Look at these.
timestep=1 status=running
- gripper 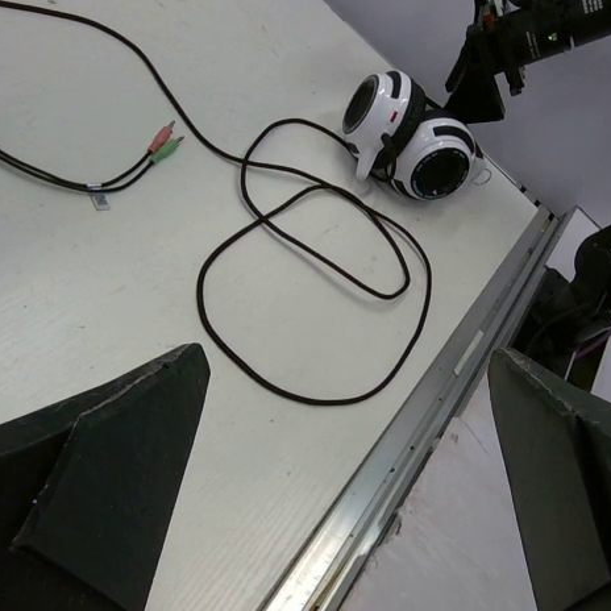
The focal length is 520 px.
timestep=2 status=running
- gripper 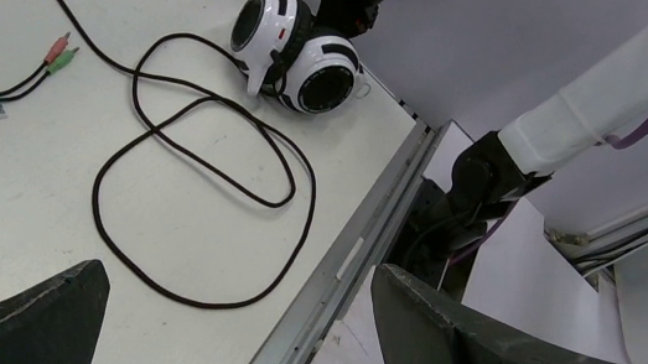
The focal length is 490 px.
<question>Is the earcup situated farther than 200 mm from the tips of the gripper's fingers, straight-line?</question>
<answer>yes</answer>
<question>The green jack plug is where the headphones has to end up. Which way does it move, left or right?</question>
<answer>left</answer>
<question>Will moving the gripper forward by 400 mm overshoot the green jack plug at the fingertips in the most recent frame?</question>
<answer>yes</answer>
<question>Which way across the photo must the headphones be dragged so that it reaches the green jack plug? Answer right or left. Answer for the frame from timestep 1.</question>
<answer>left</answer>
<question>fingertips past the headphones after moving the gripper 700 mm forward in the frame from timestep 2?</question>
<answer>yes</answer>
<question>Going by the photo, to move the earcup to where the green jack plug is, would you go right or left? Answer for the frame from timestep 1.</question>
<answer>left</answer>
